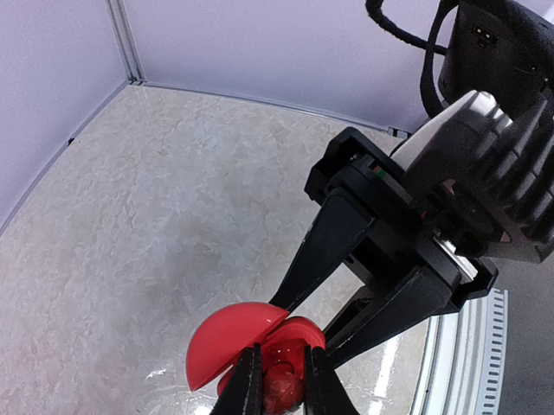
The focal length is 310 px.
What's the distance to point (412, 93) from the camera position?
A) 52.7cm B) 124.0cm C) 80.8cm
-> A
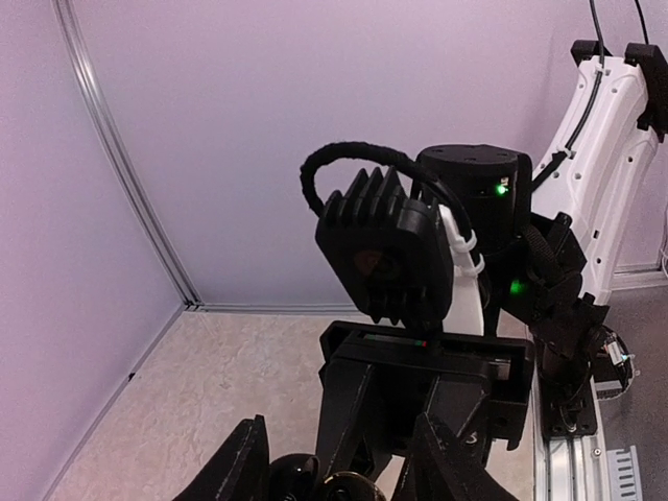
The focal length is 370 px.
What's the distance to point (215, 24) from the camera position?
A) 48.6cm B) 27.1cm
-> A
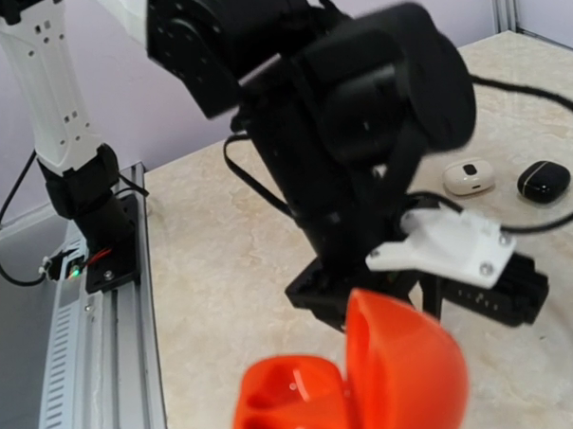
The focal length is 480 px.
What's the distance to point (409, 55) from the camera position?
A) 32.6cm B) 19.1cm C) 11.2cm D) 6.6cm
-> B
